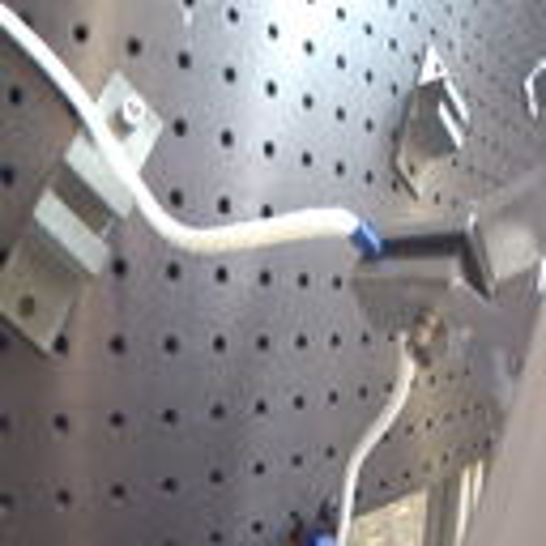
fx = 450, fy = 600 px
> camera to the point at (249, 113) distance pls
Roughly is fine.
Looks like 22 centimetres.
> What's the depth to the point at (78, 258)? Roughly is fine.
I'd say 14 centimetres.
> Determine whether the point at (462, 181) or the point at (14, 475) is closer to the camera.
The point at (14, 475), it seems.
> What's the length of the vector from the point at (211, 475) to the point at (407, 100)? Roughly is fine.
I get 22 centimetres.
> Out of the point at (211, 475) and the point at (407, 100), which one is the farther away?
I think the point at (407, 100).
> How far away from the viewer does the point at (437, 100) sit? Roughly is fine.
Looks like 28 centimetres.
